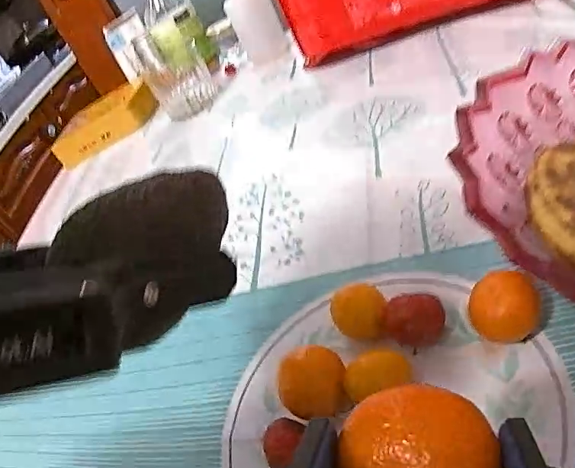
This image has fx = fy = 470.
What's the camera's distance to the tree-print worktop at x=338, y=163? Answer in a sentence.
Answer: I'd estimate 39.8 centimetres.
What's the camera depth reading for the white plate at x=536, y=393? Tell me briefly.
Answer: 20.1 centimetres from the camera.
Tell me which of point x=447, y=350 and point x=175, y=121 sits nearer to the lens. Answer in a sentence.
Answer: Pretty sure it's point x=447, y=350.
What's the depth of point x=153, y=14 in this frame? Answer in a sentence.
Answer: Its depth is about 63.1 centimetres.
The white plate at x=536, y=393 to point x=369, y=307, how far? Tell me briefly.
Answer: Close to 10.3 centimetres.
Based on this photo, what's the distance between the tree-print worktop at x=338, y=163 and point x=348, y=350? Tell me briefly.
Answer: ~18.2 centimetres
